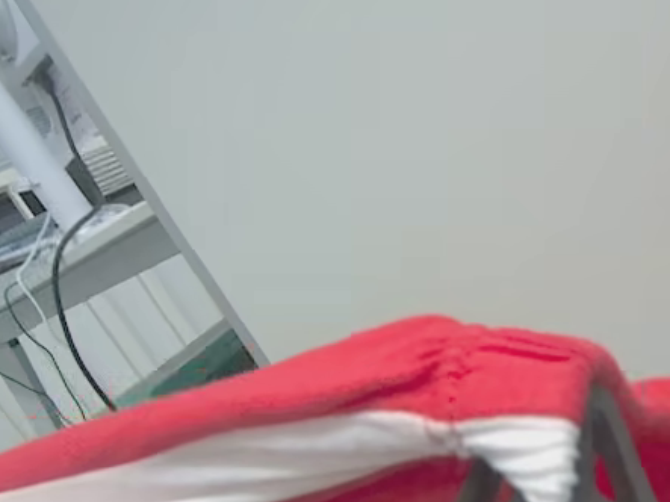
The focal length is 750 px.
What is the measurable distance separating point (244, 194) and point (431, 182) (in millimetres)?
207

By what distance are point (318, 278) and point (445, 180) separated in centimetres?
19.7

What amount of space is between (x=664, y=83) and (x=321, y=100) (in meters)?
0.266

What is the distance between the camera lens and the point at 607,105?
0.463m

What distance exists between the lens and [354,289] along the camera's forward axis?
2.284 feet

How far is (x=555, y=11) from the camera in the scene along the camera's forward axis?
456 millimetres

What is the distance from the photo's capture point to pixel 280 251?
73.6cm

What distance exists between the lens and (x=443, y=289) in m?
0.623

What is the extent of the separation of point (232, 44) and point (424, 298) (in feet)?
0.801

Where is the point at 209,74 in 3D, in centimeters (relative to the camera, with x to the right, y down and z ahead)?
(-9.4, -13.9, 66.7)

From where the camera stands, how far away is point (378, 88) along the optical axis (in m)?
0.564

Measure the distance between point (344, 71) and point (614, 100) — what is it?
205mm

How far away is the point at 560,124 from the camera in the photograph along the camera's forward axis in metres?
0.488

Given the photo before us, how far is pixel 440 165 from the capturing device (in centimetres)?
56.4

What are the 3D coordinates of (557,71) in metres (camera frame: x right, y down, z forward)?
(0.140, -0.116, 0.474)

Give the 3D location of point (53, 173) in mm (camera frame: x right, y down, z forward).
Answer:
(-344, -93, 1093)

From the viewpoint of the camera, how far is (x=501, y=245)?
56.5 cm
